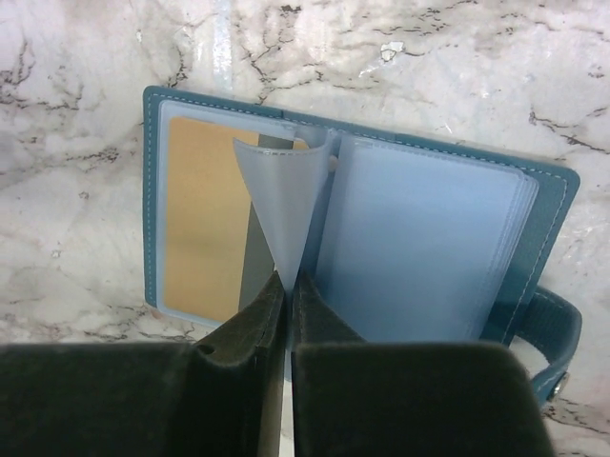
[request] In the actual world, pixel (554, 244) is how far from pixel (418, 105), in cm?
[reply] It's about 6.7 cm.
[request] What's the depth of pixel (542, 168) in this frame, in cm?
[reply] Its depth is about 12.1 cm.
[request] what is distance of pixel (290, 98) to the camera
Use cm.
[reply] I'd estimate 13.8 cm.
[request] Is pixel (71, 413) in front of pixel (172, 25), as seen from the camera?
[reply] Yes.
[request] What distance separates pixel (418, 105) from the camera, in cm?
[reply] It's roughly 12.6 cm from the lens.
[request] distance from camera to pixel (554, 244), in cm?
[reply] I'd estimate 12.8 cm.
